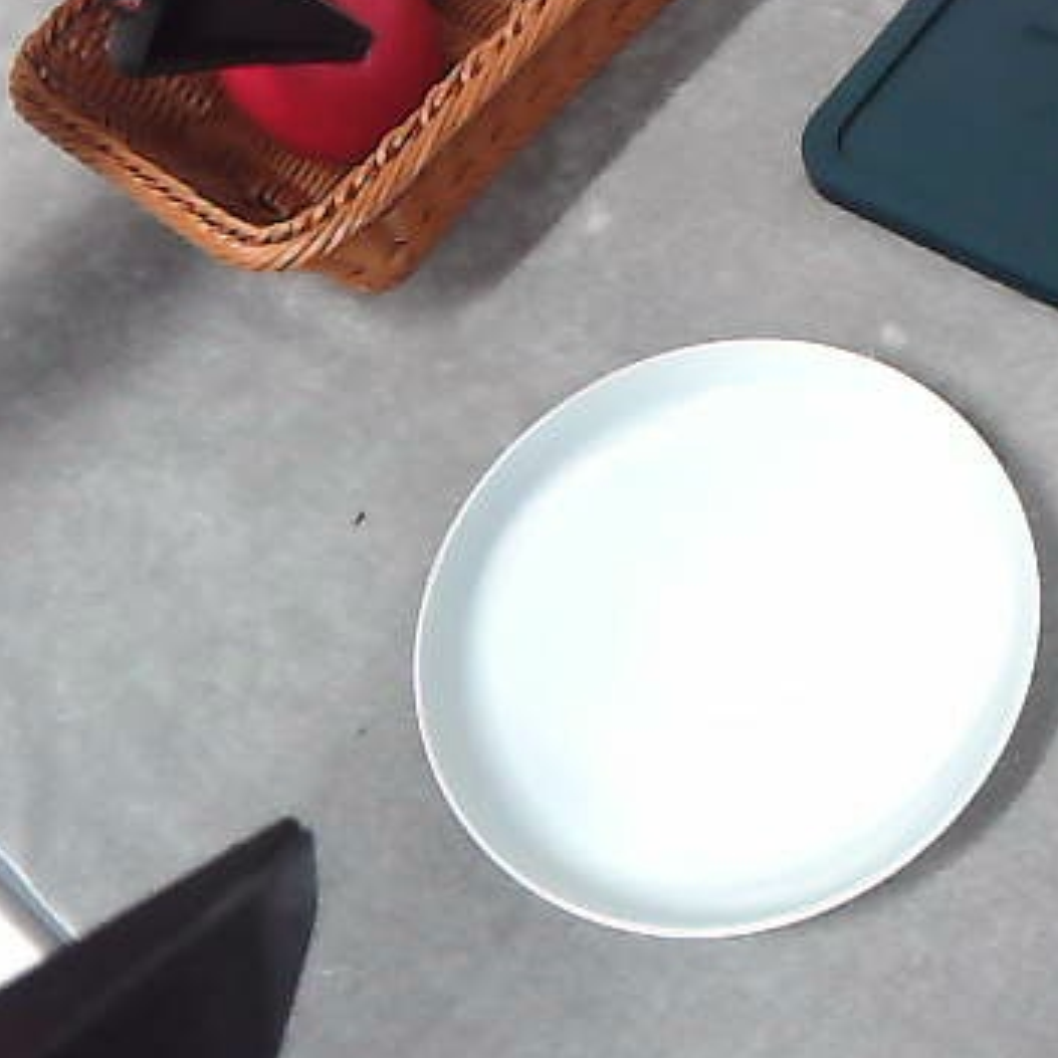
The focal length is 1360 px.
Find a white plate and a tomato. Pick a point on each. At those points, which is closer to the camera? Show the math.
White plate: at (724, 649), depth ≈ 40.3 cm
Tomato: at (330, 113), depth ≈ 49.8 cm
Compare the depths: 40.3 < 49.8
Answer: white plate
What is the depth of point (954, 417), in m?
0.40
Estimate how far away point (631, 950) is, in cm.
37.4
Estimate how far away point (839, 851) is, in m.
0.37
